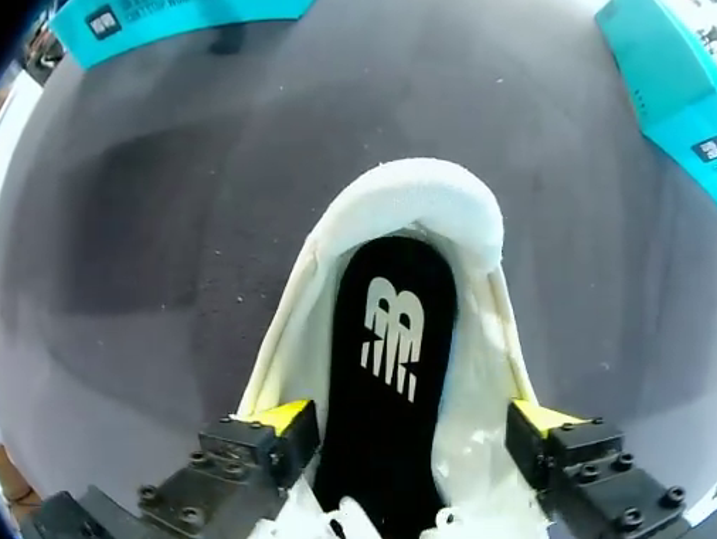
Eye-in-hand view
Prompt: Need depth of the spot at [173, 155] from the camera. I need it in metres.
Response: The depth is 0.193 m.

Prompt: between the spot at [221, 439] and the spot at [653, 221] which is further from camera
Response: The spot at [653, 221] sits farther back.

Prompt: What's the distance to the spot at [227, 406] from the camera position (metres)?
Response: Approximately 0.172 m.

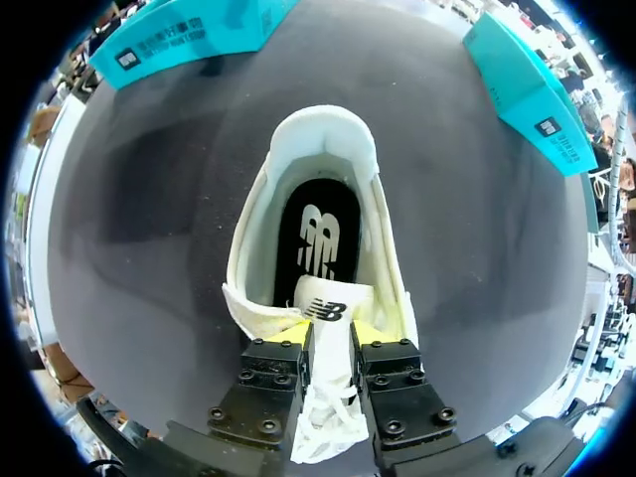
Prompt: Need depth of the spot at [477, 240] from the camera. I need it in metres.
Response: The depth is 0.212 m.

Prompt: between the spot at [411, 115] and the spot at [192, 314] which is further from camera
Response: The spot at [411, 115] sits farther back.

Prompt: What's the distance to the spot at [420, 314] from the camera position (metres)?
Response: Approximately 0.198 m.

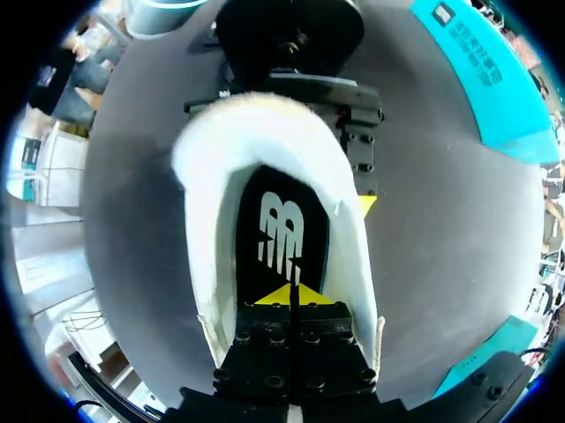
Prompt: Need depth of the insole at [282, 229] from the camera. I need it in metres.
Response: The depth is 0.114 m.

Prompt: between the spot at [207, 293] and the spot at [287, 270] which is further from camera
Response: The spot at [287, 270] sits farther back.

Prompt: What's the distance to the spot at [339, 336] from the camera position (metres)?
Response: Approximately 0.066 m.

